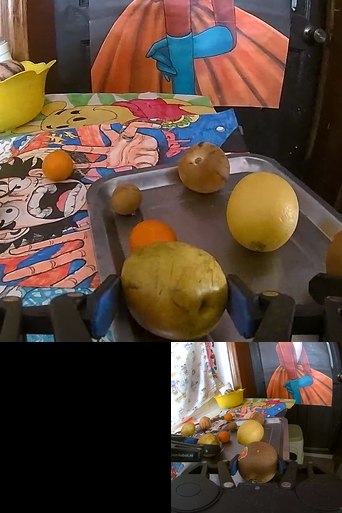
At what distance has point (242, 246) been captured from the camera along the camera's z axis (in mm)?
221

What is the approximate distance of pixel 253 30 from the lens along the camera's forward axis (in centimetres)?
80.3

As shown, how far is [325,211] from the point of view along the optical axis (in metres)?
0.240

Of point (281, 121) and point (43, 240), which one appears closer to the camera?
point (43, 240)

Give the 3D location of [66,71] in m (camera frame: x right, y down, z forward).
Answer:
(-0.298, -0.292, 0.788)

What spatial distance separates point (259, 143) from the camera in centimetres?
98.7

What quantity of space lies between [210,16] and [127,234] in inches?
29.41

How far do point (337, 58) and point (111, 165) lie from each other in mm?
801

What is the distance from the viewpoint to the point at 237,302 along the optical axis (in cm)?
11.2

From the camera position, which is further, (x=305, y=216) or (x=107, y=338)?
(x=305, y=216)

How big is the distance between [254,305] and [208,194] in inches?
7.35

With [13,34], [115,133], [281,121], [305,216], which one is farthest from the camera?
[281,121]

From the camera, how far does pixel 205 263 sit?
126 mm

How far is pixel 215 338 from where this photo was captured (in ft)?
0.492

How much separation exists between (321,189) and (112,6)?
2.817ft

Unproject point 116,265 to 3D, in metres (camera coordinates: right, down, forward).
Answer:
(-0.036, 0.061, 0.185)

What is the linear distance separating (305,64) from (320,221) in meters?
0.808

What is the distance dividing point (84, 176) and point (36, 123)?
0.787ft

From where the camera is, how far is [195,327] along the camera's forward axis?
0.371 feet

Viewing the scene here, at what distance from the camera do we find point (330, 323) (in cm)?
6.9

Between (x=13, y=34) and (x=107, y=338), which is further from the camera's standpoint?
(x=13, y=34)

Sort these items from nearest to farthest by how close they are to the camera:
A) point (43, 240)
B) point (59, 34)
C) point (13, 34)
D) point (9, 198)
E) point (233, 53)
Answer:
point (43, 240), point (9, 198), point (13, 34), point (59, 34), point (233, 53)

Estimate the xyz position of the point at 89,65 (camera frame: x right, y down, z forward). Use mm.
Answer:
(-230, -305, 793)
